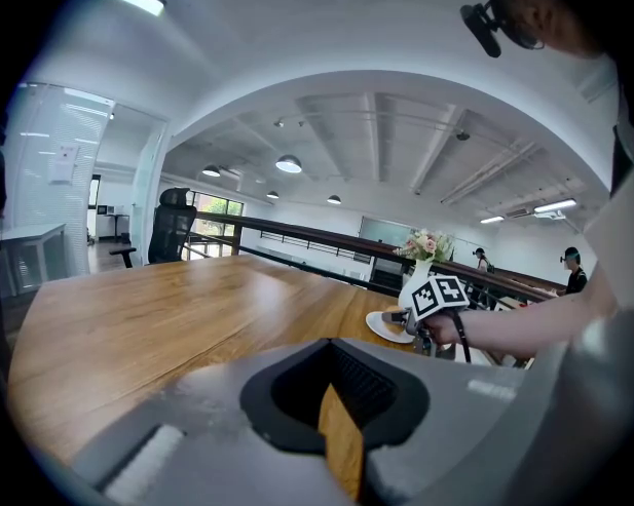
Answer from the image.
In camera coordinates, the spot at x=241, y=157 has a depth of sixteen feet.
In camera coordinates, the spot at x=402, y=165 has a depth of thirteen feet.
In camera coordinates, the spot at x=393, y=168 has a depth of fourteen feet.
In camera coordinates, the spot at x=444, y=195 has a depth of fifteen feet.
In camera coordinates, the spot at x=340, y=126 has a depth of ten feet.
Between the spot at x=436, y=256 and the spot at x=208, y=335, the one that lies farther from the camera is the spot at x=436, y=256.
